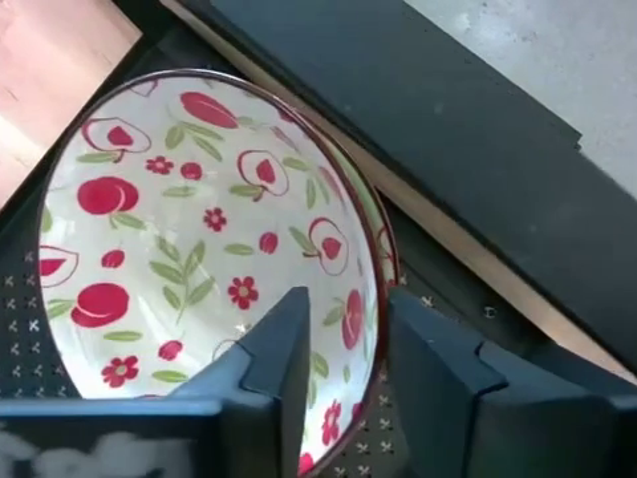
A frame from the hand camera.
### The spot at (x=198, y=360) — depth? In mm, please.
142 mm

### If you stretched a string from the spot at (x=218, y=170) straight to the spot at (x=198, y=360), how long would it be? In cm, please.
6.2 cm

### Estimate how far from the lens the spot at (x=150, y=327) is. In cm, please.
14.4 cm

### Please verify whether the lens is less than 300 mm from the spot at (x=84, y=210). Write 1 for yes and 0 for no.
1

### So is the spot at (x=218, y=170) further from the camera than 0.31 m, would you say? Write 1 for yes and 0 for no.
0

